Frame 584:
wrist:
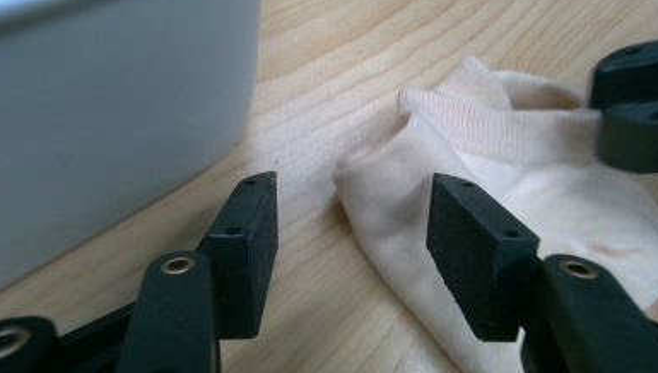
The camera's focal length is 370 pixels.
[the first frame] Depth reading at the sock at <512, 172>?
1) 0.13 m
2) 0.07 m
1
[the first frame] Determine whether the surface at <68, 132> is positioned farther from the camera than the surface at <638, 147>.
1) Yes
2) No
2
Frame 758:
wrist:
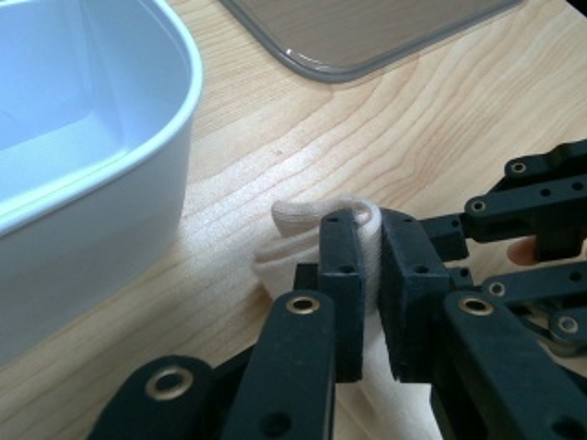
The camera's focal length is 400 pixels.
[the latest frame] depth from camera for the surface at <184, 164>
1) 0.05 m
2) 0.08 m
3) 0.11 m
3
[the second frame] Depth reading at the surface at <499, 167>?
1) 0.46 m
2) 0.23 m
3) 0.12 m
2
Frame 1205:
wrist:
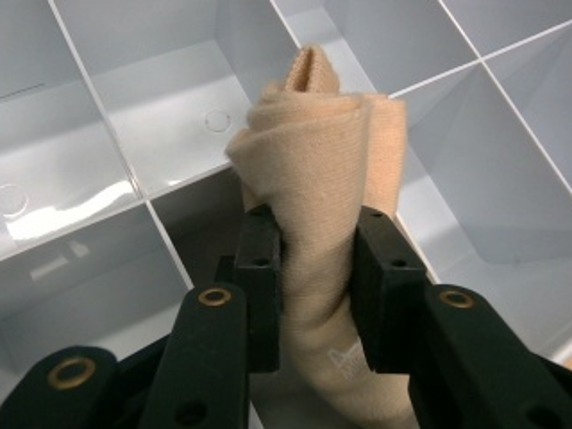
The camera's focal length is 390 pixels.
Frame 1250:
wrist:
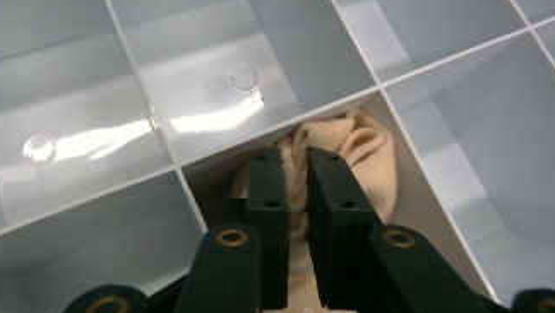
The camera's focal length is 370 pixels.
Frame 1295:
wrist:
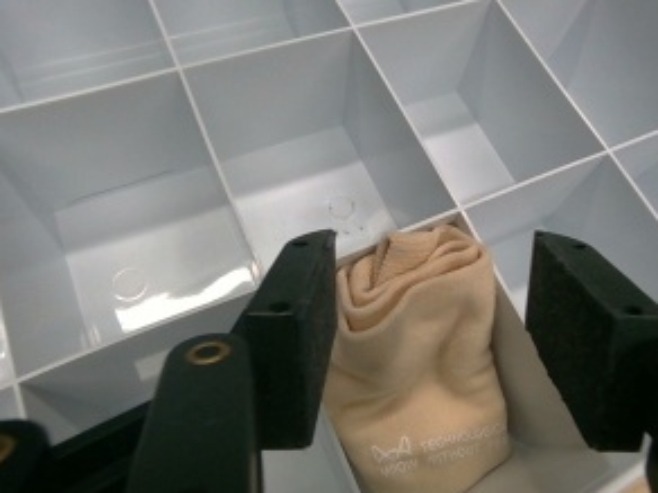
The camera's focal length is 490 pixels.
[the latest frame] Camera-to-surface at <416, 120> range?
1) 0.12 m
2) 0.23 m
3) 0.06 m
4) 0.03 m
2
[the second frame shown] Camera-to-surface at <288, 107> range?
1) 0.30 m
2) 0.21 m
2
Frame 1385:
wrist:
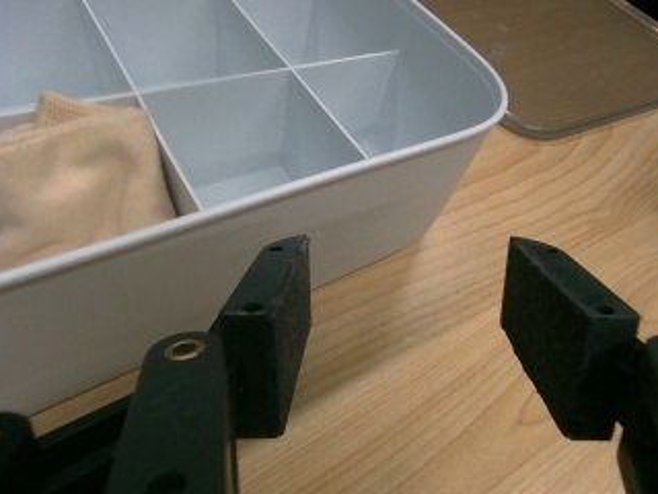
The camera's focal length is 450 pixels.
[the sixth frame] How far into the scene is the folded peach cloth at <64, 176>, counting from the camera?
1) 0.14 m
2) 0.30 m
1
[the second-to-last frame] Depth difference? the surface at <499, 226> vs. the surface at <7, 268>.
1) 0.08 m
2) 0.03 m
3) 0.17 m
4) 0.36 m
2
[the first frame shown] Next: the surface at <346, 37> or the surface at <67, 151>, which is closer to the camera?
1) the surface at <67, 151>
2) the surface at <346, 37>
1
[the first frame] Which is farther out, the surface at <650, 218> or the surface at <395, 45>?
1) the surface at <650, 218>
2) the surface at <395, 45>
2
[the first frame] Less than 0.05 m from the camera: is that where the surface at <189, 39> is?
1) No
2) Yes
1
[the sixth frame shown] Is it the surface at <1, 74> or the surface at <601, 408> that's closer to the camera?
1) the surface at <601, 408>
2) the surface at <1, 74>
1
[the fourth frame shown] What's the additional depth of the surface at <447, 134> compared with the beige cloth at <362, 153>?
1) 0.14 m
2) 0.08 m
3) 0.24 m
2
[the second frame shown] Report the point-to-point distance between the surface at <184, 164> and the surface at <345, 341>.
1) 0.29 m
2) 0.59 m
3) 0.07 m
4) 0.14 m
3
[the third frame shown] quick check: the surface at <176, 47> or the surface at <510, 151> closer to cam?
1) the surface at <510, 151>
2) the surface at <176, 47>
1
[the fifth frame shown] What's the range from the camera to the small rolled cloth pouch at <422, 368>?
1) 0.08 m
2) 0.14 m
2
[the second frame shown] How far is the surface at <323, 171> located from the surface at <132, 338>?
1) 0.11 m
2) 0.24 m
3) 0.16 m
1
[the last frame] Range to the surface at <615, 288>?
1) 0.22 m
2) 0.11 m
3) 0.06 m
1
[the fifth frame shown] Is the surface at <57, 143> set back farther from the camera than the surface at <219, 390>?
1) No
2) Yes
2
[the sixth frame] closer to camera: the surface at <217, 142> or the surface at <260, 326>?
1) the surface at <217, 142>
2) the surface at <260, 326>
2
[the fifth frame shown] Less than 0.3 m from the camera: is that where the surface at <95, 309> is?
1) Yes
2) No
1
